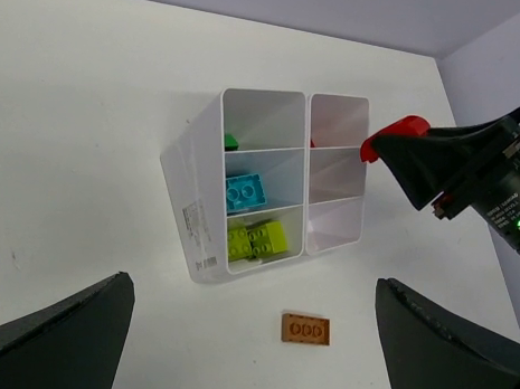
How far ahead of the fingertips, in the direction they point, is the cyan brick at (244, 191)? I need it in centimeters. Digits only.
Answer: 22.7
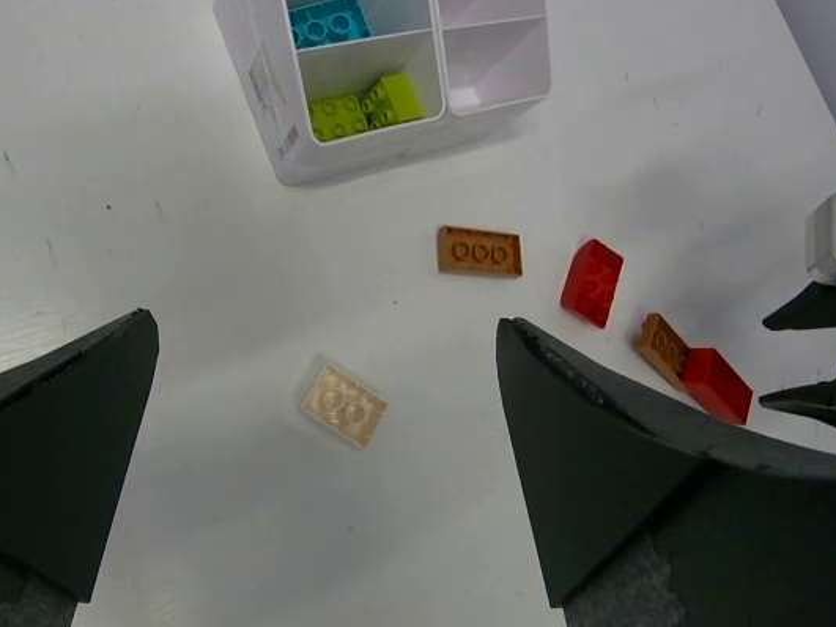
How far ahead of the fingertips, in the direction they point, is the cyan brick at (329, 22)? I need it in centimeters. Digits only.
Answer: 26.3
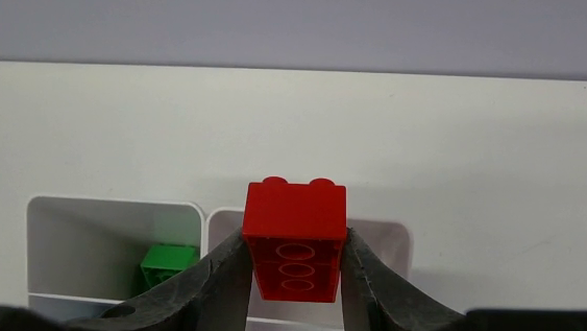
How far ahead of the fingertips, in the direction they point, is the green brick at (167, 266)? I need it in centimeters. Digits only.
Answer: 4.9
